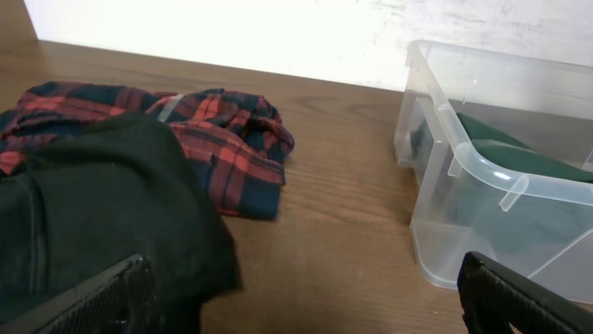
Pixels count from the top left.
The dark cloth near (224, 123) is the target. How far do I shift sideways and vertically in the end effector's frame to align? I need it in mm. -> 79 mm to the left and 43 mm down.
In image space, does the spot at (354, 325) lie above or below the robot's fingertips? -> Below.
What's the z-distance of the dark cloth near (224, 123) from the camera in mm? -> 334 mm.
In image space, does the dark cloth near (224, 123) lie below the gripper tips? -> No.
